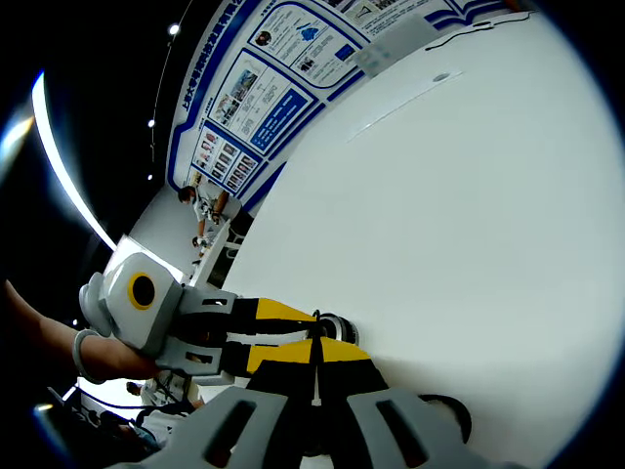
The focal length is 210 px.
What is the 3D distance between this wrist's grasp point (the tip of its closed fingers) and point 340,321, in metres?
0.02

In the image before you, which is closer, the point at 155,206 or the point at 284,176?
the point at 284,176

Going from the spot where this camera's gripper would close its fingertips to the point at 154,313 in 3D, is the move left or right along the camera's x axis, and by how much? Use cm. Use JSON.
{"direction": "left", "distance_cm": 12.9}

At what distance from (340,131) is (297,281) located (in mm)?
440

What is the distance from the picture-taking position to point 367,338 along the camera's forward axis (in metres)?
0.13

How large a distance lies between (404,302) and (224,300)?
14.3 centimetres

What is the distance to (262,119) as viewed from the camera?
214.0cm

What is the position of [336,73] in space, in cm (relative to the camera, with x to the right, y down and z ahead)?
(19.7, -164.8, 153.6)

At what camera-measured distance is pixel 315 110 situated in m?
1.95

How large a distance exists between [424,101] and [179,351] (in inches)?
17.38

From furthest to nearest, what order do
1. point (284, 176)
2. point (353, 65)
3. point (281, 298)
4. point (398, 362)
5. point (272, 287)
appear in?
point (353, 65) → point (284, 176) → point (272, 287) → point (281, 298) → point (398, 362)

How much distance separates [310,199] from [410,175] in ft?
0.70

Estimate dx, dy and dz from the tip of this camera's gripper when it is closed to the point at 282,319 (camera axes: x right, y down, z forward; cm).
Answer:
(-2.9, -0.5, 1.8)

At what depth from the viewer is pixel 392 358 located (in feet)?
0.35

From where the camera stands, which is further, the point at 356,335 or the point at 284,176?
the point at 284,176

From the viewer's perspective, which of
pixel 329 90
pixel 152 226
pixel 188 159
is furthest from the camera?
pixel 152 226

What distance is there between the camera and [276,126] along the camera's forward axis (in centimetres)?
220.2

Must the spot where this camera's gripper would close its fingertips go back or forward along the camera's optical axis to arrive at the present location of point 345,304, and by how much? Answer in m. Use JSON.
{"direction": "forward", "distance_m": 0.042}

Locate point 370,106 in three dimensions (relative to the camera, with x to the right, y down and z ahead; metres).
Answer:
(0.139, -0.344, 0.436)

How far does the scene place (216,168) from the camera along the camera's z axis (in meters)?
2.98

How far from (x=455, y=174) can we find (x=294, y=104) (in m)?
2.33

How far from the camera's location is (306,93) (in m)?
1.78

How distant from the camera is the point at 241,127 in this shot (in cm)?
227.5

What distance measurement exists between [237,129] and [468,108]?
9.181 ft

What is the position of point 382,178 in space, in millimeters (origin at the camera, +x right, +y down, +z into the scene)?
(77, -74, 226)

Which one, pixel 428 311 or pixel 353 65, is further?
pixel 353 65

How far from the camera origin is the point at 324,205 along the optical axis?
0.31 meters
